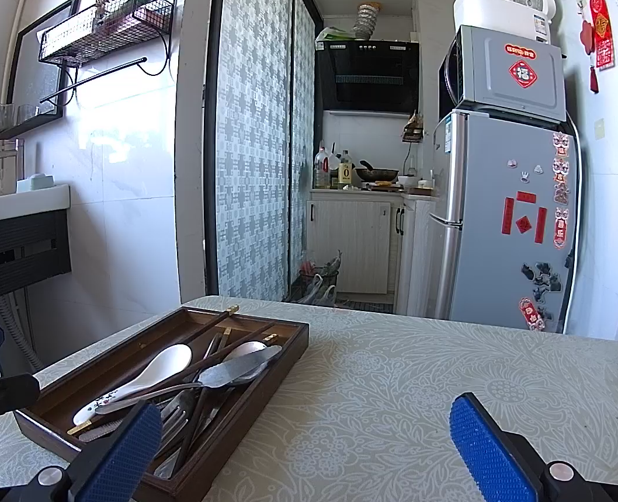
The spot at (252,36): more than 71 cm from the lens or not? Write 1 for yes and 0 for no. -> 1
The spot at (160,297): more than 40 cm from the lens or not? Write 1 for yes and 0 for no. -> 1
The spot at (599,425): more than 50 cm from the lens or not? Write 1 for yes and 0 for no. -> 0
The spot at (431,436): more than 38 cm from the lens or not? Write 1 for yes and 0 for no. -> 0
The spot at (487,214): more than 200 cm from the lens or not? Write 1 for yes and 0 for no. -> 0
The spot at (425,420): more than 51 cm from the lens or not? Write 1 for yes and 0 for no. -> 0
